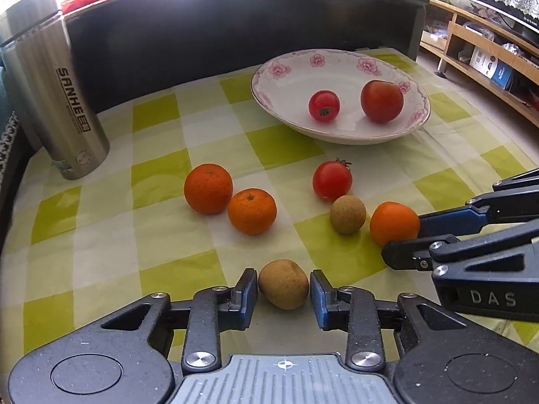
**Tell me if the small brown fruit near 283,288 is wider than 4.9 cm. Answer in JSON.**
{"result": false}

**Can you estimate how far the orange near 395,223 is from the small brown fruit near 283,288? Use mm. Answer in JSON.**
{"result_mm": 82}

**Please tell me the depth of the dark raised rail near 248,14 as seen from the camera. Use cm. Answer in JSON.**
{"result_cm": 27.4}

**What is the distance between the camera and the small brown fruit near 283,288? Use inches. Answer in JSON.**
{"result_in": 5.3}

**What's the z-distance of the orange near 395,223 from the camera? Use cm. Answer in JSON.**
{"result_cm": 16.6}

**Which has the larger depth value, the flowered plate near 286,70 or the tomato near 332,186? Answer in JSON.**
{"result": "flowered plate"}

